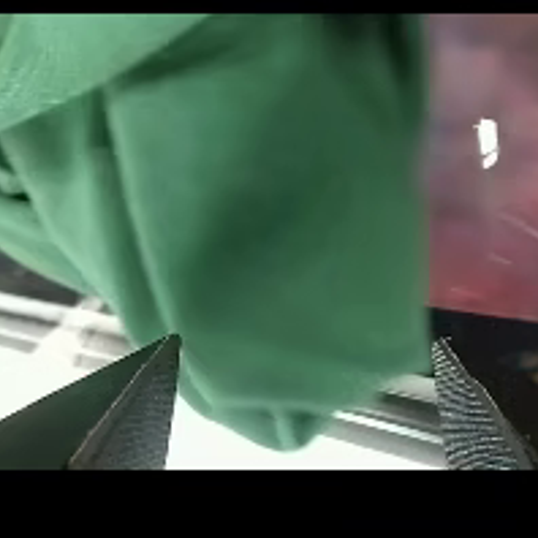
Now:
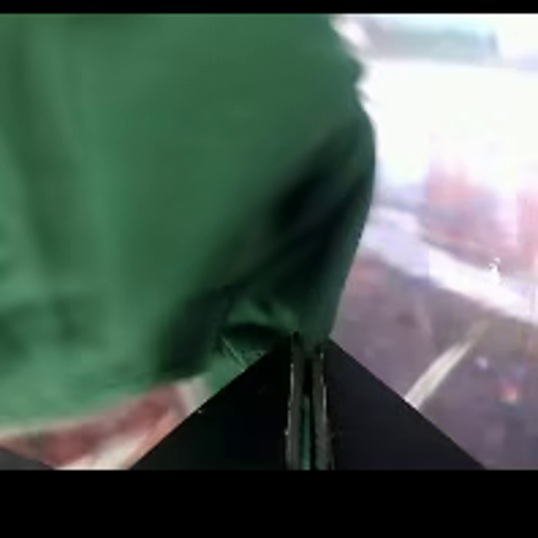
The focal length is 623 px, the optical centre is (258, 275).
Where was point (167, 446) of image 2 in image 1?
on the gripper
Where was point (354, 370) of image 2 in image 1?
on the gripper
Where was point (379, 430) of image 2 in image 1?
on the gripper
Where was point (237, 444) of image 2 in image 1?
on the gripper
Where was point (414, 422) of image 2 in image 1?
on the gripper
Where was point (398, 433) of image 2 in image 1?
on the gripper
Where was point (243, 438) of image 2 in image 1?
on the gripper
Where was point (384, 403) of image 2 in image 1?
on the gripper
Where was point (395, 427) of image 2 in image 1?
on the gripper
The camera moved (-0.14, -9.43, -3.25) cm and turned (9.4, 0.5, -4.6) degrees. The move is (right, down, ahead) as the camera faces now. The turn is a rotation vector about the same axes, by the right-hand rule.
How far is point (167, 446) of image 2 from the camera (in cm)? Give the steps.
Match in image 1: it moves with the camera, so can't triangulate
Depth by eye ≈ 10.8 cm
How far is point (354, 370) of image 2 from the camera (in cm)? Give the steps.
Match in image 1: it moves with the camera, so can't triangulate
Depth by eye ≈ 14.6 cm
